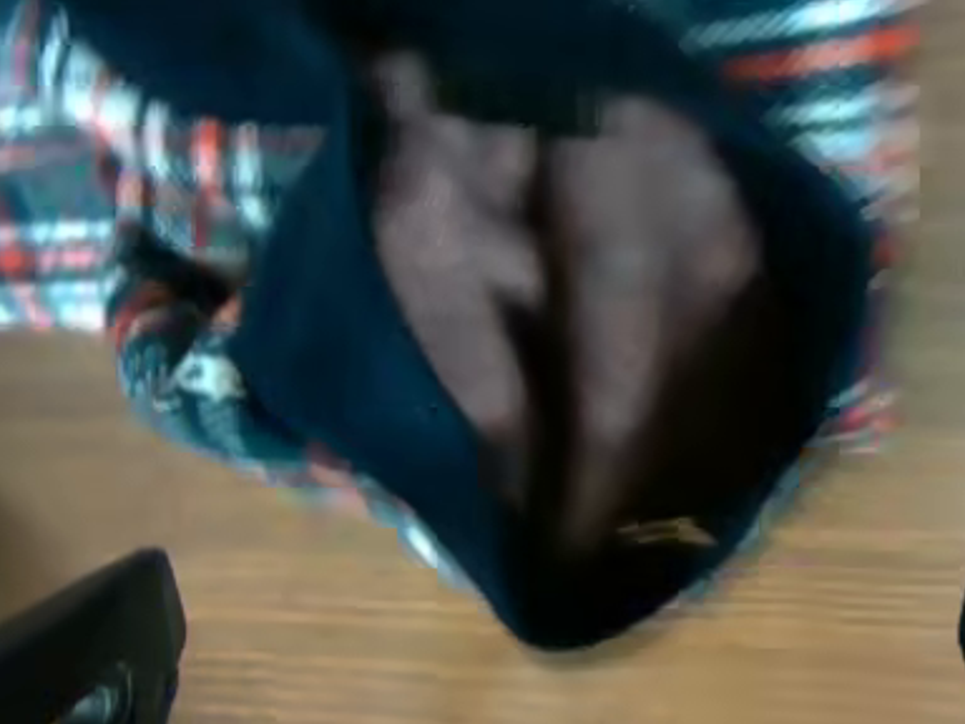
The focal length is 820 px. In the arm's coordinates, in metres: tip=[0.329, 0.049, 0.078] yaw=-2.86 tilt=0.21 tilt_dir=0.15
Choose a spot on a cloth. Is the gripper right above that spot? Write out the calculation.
Cloth: at (546, 323)
Spot straight below the gripper: (674, 309)
Error right in the image ≈ -0.026 m
Error up in the image ≈ -0.005 m
Image right, in the arm's axes = (cos(yaw), sin(yaw)) = (cos(-2.86), sin(-2.86)) = (-0.961, -0.278)
Image up, in the arm's axes = (-sin(yaw), cos(yaw)) = (0.278, -0.961)
Move = error right · image right + error up · image up = -0.026 · (-0.961, -0.278) + (-0.005) · (0.278, -0.961) = (0.024, 0.012) m
Goal = tip + move = (0.329, 0.049) + (0.024, 0.012) = (0.353, 0.061) m
Length of the move = √(0.024² + 0.012²) = 0.027 m
Lined up (within 0.02 m)? 0.027 ≥ 0.02, so no
